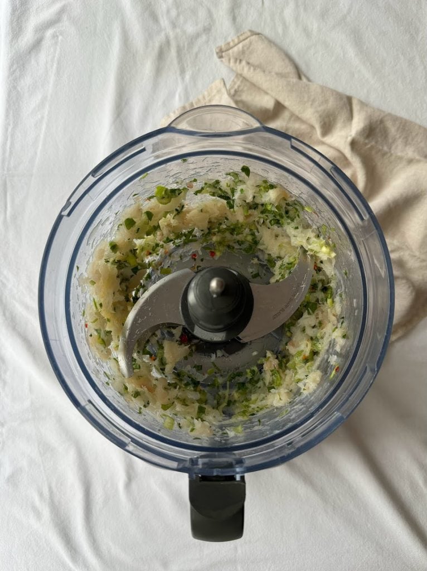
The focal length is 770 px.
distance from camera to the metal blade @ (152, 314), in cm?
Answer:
Depth: 47.3 cm.
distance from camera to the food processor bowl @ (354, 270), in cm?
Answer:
Depth: 45.7 cm.
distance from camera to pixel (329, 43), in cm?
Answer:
Depth: 53.9 cm.
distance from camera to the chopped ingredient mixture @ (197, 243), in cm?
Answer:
Depth: 51.7 cm.
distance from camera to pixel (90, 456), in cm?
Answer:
Depth: 52.7 cm.
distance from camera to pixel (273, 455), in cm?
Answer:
Depth: 44.0 cm.
